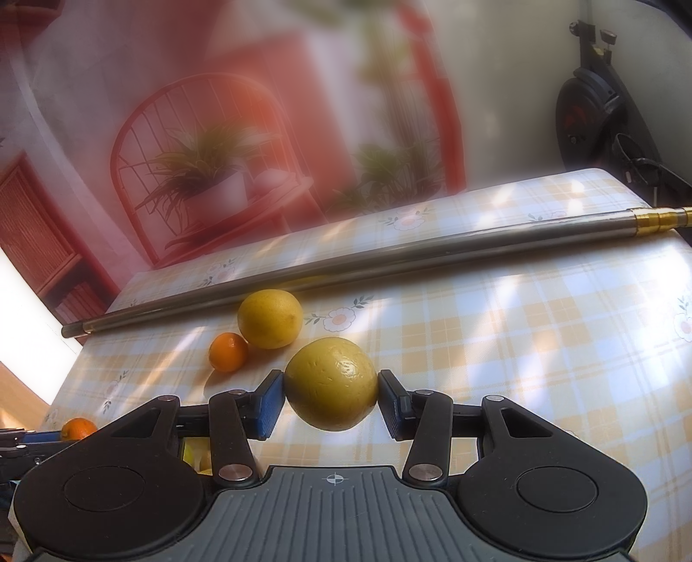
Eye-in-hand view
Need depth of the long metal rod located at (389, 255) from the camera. Roughly 30.6 centimetres.
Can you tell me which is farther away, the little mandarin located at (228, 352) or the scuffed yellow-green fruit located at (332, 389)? The little mandarin.
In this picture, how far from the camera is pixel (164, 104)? Roughly 50.2 centimetres.
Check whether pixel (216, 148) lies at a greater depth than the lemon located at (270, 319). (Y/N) Y.
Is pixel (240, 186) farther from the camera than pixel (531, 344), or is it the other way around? Pixel (240, 186).
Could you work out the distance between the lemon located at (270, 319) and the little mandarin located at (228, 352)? Roughly 5.6 centimetres.
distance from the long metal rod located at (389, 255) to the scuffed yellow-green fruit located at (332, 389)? Roughly 21.2 centimetres.
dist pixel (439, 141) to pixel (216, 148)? Roughly 60.6 centimetres.
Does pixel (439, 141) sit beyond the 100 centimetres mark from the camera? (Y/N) N.
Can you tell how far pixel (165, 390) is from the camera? Roughly 31.6 centimetres.
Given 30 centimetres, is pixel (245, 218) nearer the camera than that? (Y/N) N.
